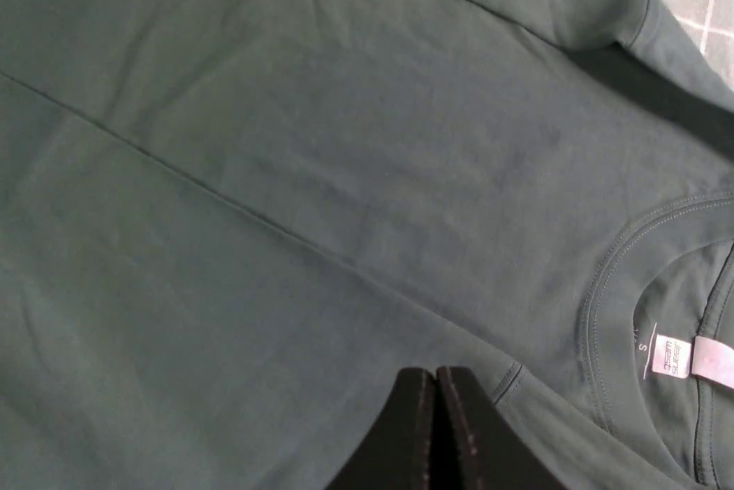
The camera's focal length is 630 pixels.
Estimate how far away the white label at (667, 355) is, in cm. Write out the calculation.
Physical size ≈ 2.1 cm
Edges: (652, 353), (690, 360)
Size in pixels = sqrt((690 - 652)^2 + (360 - 353)^2) = 39 px
Depth = focal length * physical size / size in pixels = 630 * 2.1 / 39 = 33.9 cm
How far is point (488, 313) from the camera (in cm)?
32.6
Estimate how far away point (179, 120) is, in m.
0.315
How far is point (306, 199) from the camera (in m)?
0.320
